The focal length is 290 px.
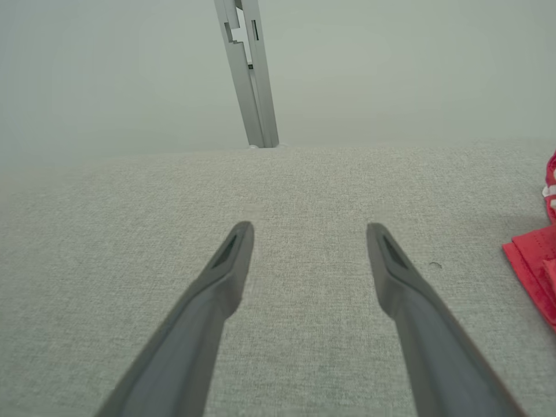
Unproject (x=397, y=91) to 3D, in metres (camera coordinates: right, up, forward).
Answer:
(0.250, 0.247, 0.583)

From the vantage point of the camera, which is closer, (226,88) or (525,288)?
(525,288)

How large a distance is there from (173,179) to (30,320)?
7.60 inches

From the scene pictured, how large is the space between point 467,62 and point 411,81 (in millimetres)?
109

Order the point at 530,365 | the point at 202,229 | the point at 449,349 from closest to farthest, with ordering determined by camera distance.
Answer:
the point at 449,349 < the point at 530,365 < the point at 202,229

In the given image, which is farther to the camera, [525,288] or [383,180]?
[383,180]

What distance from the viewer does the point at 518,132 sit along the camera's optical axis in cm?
59.2

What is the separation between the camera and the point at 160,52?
2.024ft

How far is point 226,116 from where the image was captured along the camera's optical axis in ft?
2.242

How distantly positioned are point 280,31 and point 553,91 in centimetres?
57.4

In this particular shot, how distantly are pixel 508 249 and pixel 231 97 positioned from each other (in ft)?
1.991

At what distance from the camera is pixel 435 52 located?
0.530m

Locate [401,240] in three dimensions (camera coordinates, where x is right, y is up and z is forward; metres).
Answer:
(0.096, -0.025, 0.217)

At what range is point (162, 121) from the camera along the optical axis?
0.714 m

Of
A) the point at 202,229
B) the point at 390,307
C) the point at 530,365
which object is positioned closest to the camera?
the point at 390,307

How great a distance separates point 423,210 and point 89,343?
0.883ft

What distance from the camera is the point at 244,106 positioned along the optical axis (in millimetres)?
662

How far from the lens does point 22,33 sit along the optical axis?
63.1 centimetres

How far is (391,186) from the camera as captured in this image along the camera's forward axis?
276mm

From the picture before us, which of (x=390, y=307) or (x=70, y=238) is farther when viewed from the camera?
(x=70, y=238)

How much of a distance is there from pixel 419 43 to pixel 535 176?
15.33 inches

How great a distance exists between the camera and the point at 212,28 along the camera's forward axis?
0.575m

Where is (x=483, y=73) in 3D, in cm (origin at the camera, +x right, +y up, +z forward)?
(41.3, 27.1, 53.6)
